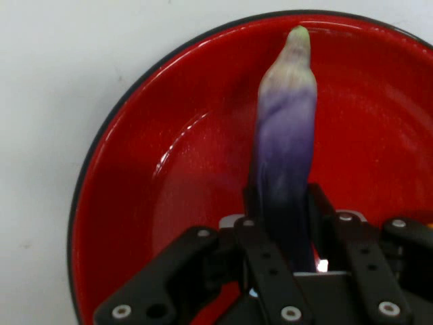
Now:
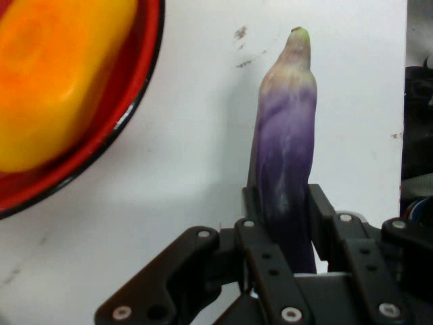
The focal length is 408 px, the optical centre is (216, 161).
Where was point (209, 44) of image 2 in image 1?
out of view
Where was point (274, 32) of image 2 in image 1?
out of view
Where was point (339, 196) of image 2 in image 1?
out of view
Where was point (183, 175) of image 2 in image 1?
out of view
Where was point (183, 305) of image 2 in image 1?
on the gripper
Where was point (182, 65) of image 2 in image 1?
out of view
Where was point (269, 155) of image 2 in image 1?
moved
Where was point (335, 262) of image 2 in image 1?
on the gripper
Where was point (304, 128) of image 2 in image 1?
moved
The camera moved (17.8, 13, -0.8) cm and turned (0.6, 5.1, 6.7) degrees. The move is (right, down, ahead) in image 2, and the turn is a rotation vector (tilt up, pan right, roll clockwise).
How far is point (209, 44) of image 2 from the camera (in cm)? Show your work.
Match in image 1: out of view, so can't triangulate
Depth by eye ≈ 25.8 cm
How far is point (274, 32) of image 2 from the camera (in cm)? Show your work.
Match in image 1: out of view, so can't triangulate
Depth by eye ≈ 26.2 cm
